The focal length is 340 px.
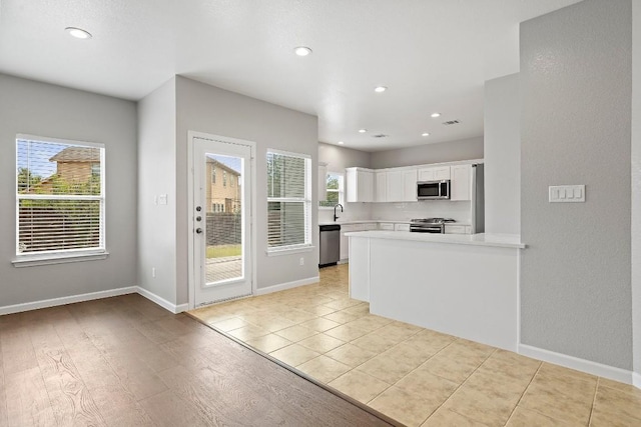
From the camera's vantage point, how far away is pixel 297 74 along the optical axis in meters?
3.83

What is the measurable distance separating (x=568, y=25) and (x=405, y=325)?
2.87m

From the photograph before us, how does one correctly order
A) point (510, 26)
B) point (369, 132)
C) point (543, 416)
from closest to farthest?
point (543, 416), point (510, 26), point (369, 132)

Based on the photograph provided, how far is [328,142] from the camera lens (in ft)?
25.0

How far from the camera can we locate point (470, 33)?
2941 millimetres

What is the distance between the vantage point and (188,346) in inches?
119

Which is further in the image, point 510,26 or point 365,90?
point 365,90

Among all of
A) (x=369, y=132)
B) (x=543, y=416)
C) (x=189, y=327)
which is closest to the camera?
(x=543, y=416)

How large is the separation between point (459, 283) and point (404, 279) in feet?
1.90

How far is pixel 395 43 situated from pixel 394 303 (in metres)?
2.57

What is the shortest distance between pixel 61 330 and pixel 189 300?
1222 mm

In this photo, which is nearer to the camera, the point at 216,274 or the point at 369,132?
the point at 216,274

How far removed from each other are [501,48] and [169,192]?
379 cm

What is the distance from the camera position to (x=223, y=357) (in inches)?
110

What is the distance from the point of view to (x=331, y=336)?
3205 mm

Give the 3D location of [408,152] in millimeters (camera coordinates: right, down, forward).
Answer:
(2122, -1479, 8305)

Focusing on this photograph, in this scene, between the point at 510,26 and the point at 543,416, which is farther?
the point at 510,26

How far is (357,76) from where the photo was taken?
389 cm

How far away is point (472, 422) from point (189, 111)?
3.96 m

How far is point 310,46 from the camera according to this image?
3.17m

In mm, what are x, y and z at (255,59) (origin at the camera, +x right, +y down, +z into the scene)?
(-651, -1555, 3459)

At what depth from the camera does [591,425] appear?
74.0 inches

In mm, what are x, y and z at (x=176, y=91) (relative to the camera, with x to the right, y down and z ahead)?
(-1635, -1390, 3902)
